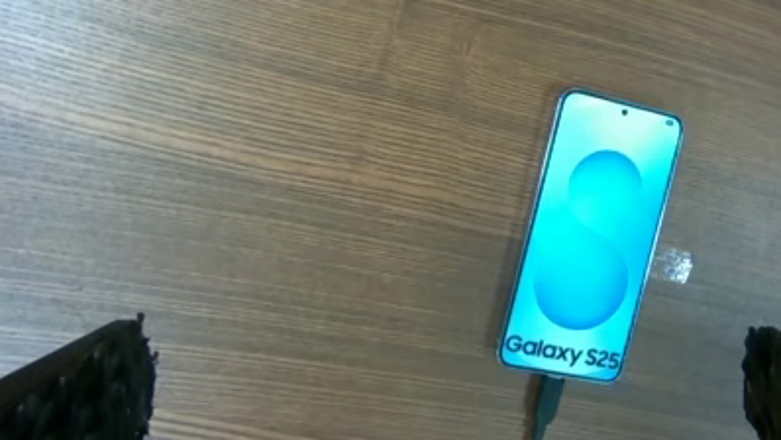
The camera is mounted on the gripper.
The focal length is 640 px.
How far away from the fingertips is the phone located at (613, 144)?
Options: 0.152 metres | 0.247 metres
Answer: 0.247 metres
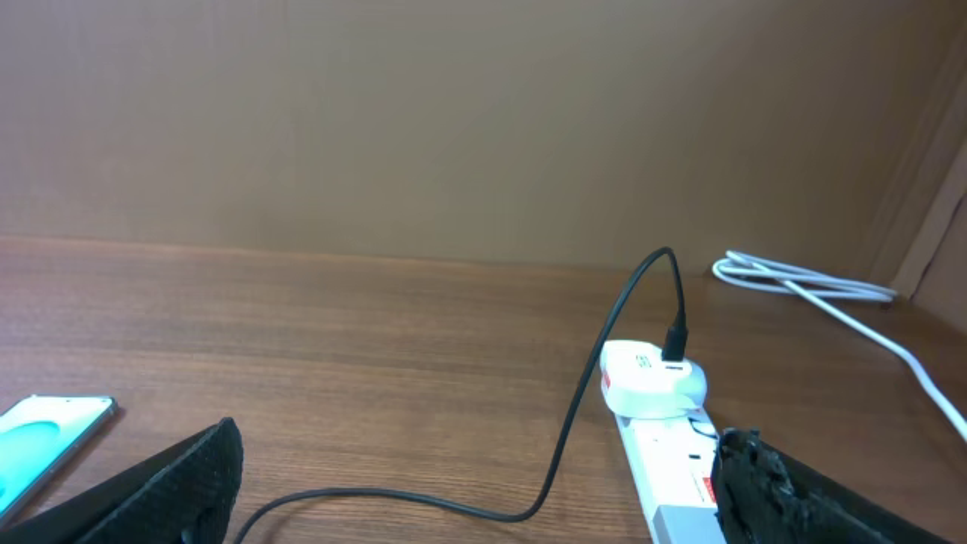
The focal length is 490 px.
How far away from the fingertips is the phone?
Options: 0.712 metres | 0.385 metres
Answer: 0.385 metres
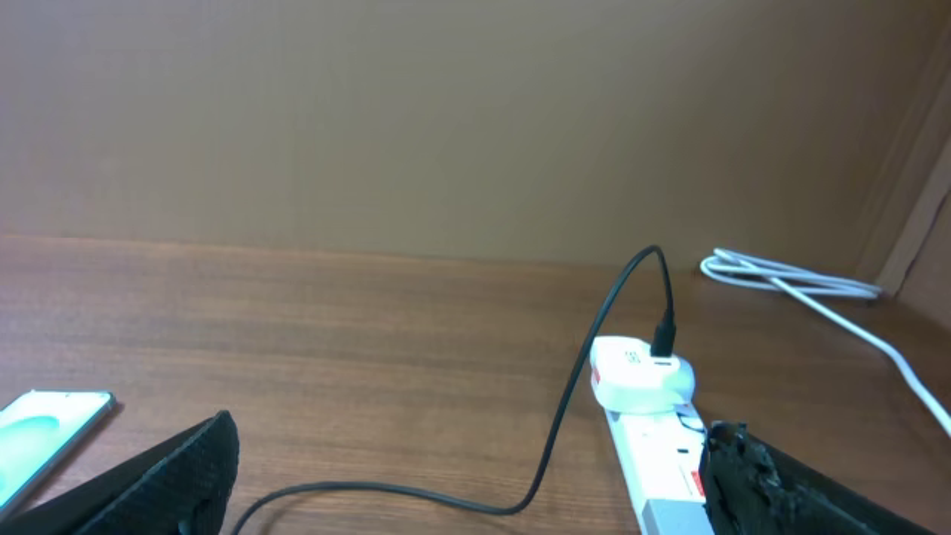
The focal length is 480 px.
How far away from the fingertips is the phone?
Options: 0.386 metres | 0.980 metres | 0.615 metres
Answer: 0.386 metres
